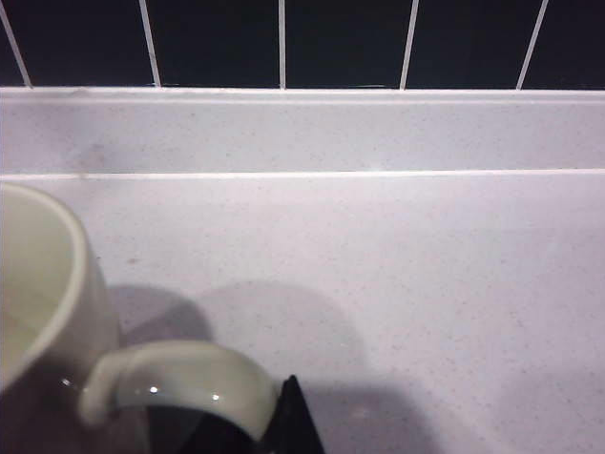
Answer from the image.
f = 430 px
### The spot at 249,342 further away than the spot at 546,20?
No.

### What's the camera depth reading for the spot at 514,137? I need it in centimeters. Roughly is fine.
Roughly 29 centimetres from the viewpoint.

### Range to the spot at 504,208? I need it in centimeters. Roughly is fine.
27 centimetres.

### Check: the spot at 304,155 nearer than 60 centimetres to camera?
Yes.

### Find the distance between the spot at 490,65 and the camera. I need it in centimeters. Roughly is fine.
That's 28 centimetres.

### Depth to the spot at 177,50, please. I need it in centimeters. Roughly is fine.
Roughly 26 centimetres from the viewpoint.

